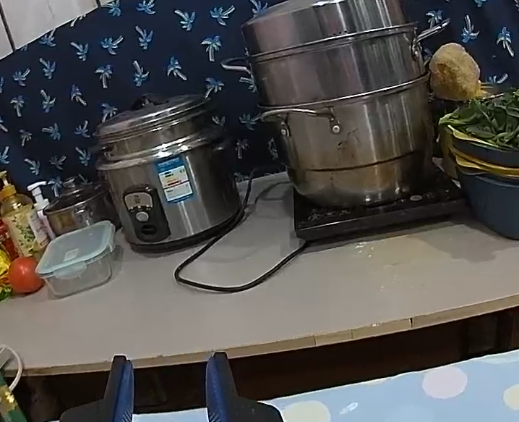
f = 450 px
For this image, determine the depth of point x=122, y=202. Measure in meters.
around 0.793 meters
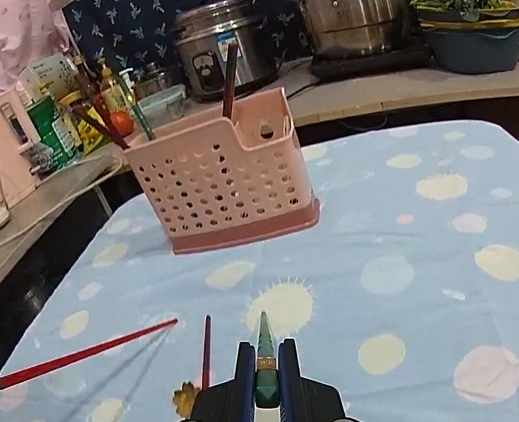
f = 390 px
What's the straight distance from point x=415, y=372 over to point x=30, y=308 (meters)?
around 0.711 meters
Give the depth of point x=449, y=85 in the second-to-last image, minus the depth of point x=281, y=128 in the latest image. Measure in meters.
0.285 meters
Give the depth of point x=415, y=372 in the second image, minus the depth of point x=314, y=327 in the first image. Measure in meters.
-0.279 meters
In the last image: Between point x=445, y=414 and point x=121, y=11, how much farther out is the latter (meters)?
around 0.985 meters
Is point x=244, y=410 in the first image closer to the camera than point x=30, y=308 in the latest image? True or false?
true
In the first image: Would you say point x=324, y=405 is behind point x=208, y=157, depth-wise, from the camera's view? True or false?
false
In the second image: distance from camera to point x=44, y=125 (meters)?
around 0.873 meters
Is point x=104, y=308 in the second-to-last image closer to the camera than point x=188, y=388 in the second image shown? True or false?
false
